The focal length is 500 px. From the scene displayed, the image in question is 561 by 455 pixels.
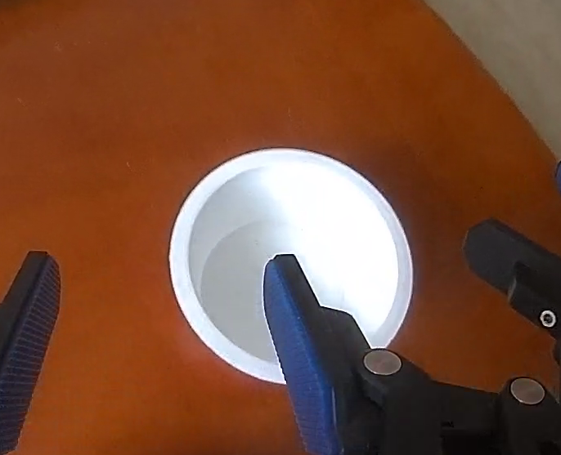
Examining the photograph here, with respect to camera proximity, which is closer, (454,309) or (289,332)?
(289,332)

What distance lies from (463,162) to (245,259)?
0.178 meters

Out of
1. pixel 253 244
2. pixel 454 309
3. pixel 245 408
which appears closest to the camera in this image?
pixel 245 408

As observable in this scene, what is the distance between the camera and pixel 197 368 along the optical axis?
9.58 inches

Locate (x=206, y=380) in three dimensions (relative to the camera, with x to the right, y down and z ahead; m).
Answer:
(-0.034, 0.077, 0.242)

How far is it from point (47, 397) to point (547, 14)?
2.332m

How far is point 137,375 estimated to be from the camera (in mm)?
234

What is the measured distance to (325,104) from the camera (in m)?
0.334

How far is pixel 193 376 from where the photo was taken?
241 millimetres

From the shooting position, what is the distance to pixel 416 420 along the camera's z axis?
75mm

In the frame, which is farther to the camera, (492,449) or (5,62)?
(5,62)

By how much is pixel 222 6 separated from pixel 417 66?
16.0cm

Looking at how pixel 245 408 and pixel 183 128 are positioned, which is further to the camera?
pixel 183 128

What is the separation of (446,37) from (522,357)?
0.266 m

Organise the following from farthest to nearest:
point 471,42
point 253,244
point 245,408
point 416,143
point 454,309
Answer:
1. point 471,42
2. point 416,143
3. point 454,309
4. point 253,244
5. point 245,408

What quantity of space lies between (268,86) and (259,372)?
200mm

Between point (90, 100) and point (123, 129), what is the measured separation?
31 millimetres

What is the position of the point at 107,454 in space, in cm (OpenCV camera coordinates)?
(-7.5, 11.1, 21.4)

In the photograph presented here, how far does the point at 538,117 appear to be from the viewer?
153.6 centimetres

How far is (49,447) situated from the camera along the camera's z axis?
0.681 feet

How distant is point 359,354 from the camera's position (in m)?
0.092

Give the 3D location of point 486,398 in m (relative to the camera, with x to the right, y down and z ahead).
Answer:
(0.039, 0.032, 0.084)

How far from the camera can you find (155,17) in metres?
0.332
